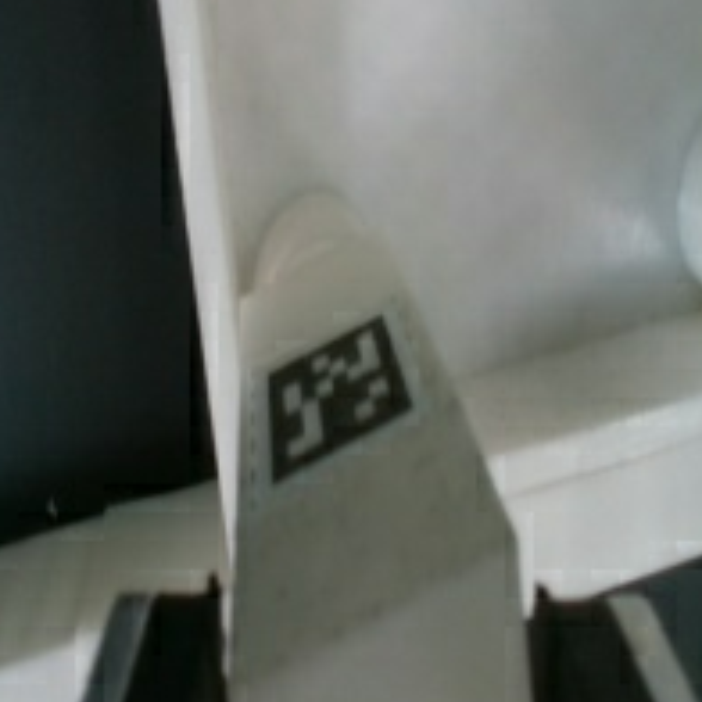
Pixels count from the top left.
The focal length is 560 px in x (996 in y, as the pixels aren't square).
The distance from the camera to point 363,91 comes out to 13.8 centimetres.
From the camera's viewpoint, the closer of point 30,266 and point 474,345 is point 30,266.
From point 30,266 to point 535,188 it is 12.7 centimetres.
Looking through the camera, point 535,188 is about 15.0 centimetres away.
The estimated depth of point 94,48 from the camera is 12.7 centimetres.
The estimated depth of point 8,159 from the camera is 12.9 centimetres.
